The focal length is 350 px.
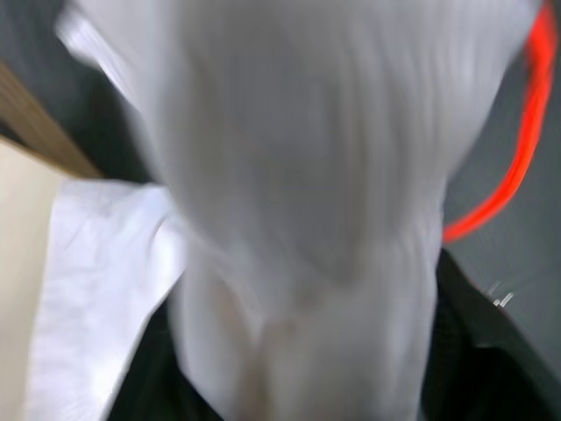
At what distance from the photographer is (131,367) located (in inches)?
2.30

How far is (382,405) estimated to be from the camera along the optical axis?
0.06 meters

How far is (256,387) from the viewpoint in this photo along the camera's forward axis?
0.06m

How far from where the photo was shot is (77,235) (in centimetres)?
23.6

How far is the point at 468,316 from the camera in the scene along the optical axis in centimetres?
6.1

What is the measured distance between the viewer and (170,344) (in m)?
0.06

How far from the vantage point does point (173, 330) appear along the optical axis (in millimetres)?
63

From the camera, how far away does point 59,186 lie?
0.27m
